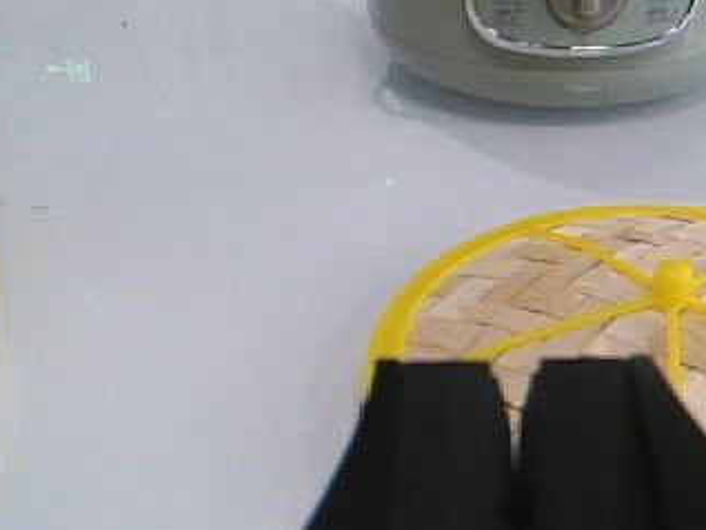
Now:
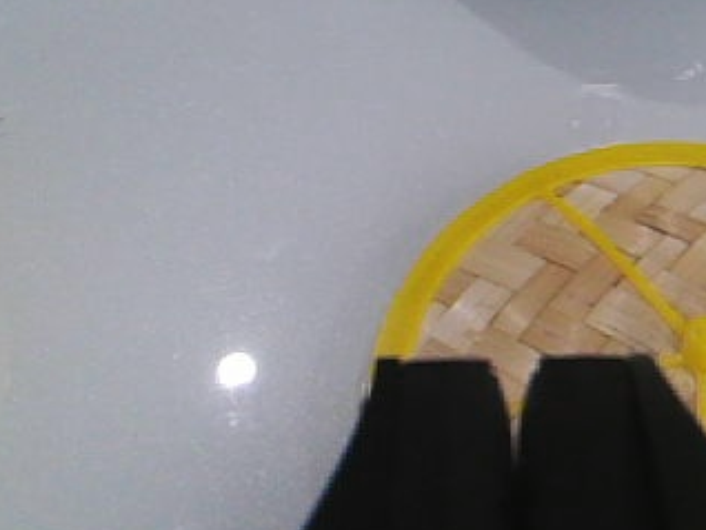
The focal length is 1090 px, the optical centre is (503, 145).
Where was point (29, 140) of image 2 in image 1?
[72, 220]
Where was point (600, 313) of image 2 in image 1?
[580, 282]
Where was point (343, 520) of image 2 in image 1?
on the gripper
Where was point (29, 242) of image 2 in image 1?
[64, 281]
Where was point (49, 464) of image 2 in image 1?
[63, 423]
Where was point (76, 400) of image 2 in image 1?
[94, 381]
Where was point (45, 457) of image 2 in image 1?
[59, 419]
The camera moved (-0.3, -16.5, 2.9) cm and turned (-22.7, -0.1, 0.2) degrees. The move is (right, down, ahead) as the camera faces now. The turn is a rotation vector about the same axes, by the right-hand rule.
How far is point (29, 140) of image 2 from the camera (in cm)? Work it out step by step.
In image 1: (72, 220)
Lens distortion: small
Without the rotation = (72, 220) rotated by (22.7, 0.1, -0.2) degrees = (51, -224)
Parallax in y = -224 - 140 = -364 px
Pixels from centre = -224 - 145 = -369 px
Depth = (focal length * move down - pixels from centre * move ahead) / parallax = (1090 * (-16.5) - (-369) * 2.9) / (-364) = (-17985 - (-1070.1)) / (-364) = -16914.9 / (-364) = 46.5 cm
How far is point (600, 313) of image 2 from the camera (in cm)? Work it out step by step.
In image 1: (580, 282)
Lens distortion: small
Without the rotation = (580, 282) rotated by (22.7, 0.1, -0.2) degrees = (584, -158)
Parallax in y = -158 - 313 = -471 px
Pixels from centre = -158 - 145 = -303 px
Depth = (focal length * move down - pixels from centre * move ahead) / parallax = (1090 * (-16.5) - (-303) * 2.9) / (-471) = (-17985 - (-878.7)) / (-471) = -17106.3 / (-471) = 36.3 cm
